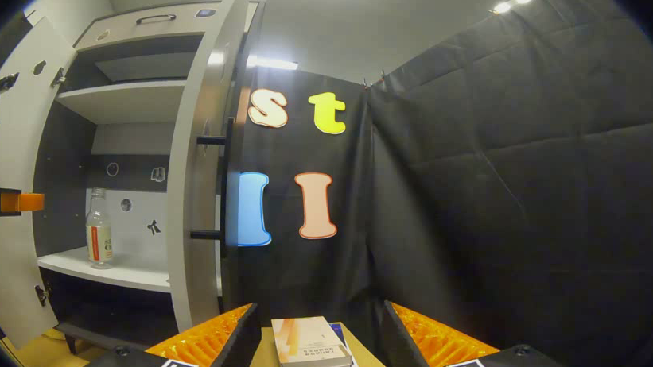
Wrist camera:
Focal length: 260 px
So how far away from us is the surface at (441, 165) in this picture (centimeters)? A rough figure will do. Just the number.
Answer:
84
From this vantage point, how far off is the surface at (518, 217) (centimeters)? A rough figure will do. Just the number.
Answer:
55
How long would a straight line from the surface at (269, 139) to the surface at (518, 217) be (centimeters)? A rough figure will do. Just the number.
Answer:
95
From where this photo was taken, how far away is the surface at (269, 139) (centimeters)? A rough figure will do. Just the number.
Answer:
101
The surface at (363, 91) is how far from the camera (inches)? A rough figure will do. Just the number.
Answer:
53
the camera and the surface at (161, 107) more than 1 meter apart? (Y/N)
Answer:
N.
